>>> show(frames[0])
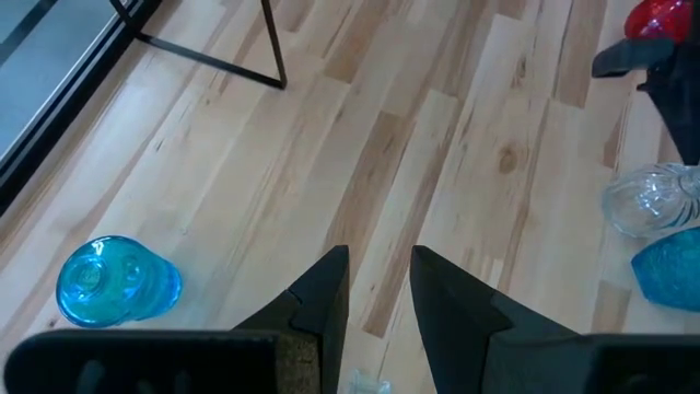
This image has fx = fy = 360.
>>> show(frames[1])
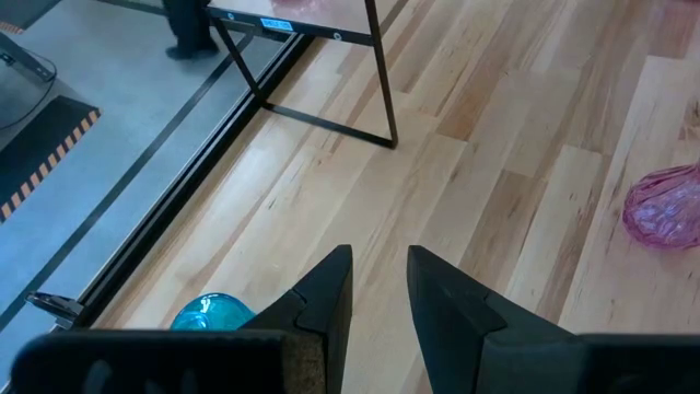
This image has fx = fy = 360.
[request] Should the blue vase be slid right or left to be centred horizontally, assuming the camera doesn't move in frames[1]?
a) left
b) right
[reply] b
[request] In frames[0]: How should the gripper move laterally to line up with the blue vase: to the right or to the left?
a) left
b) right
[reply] b
